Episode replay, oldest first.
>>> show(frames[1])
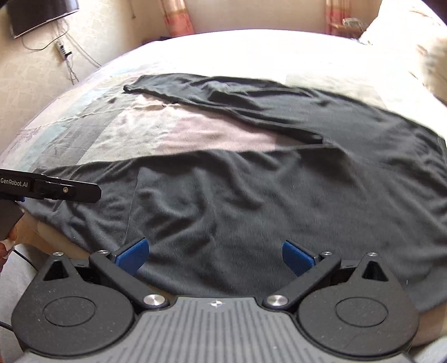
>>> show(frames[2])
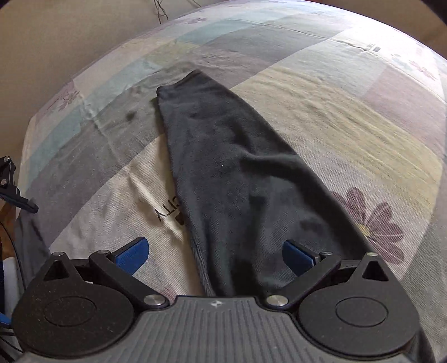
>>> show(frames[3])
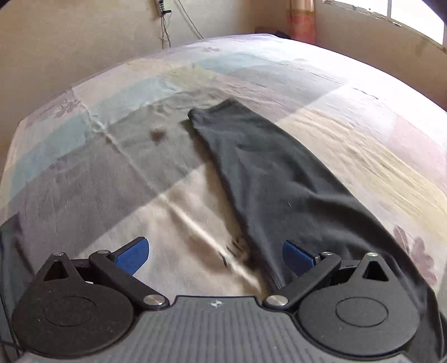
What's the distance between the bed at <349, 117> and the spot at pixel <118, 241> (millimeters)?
437 mm

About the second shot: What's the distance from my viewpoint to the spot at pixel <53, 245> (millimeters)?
246 mm

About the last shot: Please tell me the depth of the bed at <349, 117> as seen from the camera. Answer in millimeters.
332 mm

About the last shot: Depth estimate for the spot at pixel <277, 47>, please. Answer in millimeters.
760 mm

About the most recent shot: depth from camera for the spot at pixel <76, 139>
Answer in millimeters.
348 mm

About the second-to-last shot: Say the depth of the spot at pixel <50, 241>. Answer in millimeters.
252 mm

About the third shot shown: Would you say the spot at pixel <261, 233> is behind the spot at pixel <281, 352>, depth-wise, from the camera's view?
yep

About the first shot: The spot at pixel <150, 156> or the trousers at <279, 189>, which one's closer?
the trousers at <279, 189>

